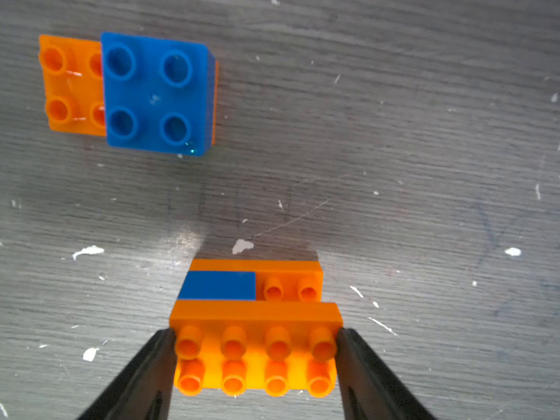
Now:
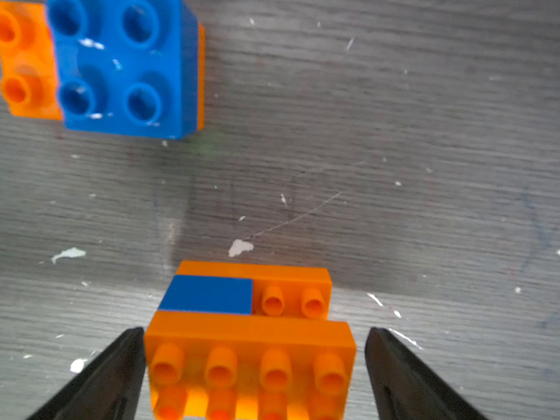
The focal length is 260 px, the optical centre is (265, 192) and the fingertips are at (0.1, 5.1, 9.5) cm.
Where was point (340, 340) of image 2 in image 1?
[330, 316]
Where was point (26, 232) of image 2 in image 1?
[50, 231]
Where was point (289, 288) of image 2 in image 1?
[287, 279]
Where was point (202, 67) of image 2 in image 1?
[215, 94]
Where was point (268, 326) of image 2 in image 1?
[270, 308]
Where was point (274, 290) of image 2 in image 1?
[274, 281]
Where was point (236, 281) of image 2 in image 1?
[241, 274]
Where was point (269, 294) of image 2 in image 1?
[270, 284]
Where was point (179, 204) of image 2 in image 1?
[190, 207]
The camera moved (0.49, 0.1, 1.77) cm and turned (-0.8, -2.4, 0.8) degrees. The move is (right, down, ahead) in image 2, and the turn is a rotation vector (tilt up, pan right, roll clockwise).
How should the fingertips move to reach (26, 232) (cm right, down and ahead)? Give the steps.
In image 1: (50, 231)
Lens distortion: small
Without the rotation = (50, 231) rotated by (0.8, 2.4, -0.8) degrees = (69, 229)
Shift in x = 69 − 26 = 43 px
Pixels from centre = 69 − 265 = -196 px
Depth = (focal length × move right − pixels from centre × move ahead) ÷ shift = (260 × 0.49 − (-196) × 1.77) ÷ 43 = (127.4 − (-346.92)) ÷ 43 = 474.32 ÷ 43 = 11.0 cm
Right of the camera = (x − centre x) × depth ÷ focal length = (26 − 265) × 11.0 ÷ 260 = -10.1 cm
Down from the camera = (y − centre y) × depth ÷ focal length = (232 − 192) × 11.0 ÷ 260 = 1.7 cm
Offset = (right, down, depth) − fingertips = (-10.1, 1.7, 11.0) − (0.1, 5.1, 9.5) = (-10.2, -3.4, 1.5) cm
Between the fingers? no
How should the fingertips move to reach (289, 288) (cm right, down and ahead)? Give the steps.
In image 1: (287, 279)
Lens distortion: small, but non-square pixels can throw off triangulation
Estimated depth ≈ 10.2 cm
Right of the camera ≈ 0.9 cm
Down from the camera ≈ 3.5 cm
Offset = (right, down, depth) − fingertips = (0.9, 3.5, 10.2) − (0.1, 5.1, 9.5) = (0.8, -1.6, 0.7) cm
Between the fingers? maybe
